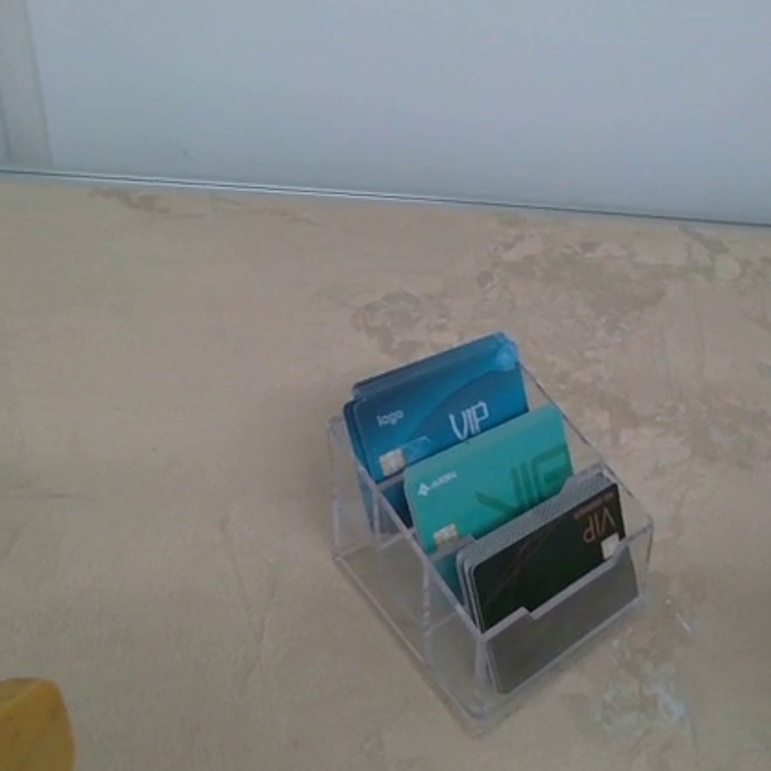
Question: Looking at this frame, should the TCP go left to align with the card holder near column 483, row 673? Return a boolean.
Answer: False

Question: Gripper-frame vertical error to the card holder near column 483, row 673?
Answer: 11.7 centimetres down

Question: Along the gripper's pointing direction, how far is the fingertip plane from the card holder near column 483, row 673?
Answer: 12.6 centimetres

